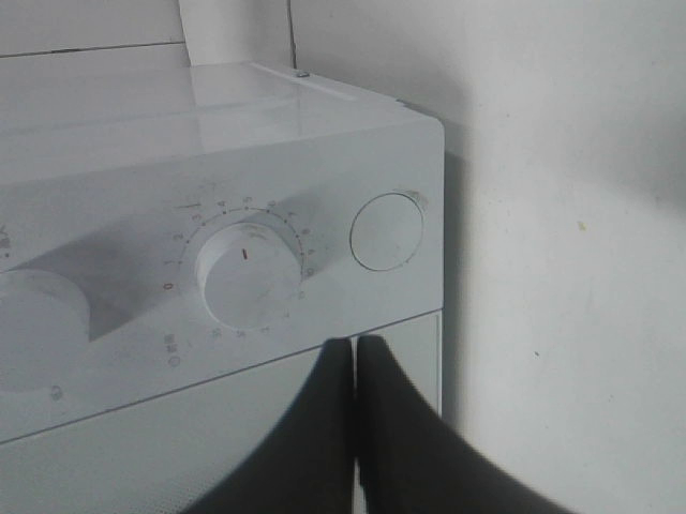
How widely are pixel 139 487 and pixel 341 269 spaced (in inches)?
4.99

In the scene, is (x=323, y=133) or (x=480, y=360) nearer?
(x=323, y=133)

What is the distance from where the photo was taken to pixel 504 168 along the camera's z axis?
8.69 inches

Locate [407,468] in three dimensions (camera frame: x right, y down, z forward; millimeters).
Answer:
(8, 30, 71)

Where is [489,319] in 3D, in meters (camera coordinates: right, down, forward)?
(0.067, 0.038, 0.245)

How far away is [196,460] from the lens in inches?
9.35

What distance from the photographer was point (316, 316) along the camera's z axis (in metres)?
0.232

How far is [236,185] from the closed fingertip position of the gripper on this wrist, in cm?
10.0

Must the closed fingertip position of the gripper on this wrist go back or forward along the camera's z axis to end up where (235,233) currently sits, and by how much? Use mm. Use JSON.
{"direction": "forward", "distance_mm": 74}

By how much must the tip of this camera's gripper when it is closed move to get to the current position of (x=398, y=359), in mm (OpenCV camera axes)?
(27, 28, 141)

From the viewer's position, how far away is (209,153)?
0.189m

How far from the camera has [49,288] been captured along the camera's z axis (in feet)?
0.567

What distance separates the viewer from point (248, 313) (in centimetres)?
19.9

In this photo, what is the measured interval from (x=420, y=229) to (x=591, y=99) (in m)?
0.087

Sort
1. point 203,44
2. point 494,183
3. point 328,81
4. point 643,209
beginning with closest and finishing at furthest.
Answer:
point 643,209, point 494,183, point 328,81, point 203,44

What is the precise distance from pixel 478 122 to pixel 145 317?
0.157 meters

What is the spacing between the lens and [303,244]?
21.6cm

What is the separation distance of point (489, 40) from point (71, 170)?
0.164m

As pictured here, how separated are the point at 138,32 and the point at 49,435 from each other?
836 millimetres

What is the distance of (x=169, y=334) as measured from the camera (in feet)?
0.683

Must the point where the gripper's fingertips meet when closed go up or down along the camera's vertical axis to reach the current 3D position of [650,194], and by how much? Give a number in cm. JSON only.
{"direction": "up", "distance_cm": 4.4}

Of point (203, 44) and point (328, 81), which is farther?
point (203, 44)

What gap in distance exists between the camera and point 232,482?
0.215 feet

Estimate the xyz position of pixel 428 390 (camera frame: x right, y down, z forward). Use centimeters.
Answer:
(4.4, 7.9, 27.8)

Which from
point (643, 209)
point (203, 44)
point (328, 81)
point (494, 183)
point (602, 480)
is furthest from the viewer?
point (203, 44)

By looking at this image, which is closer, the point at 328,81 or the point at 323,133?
the point at 323,133

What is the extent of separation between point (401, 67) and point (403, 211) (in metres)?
0.097
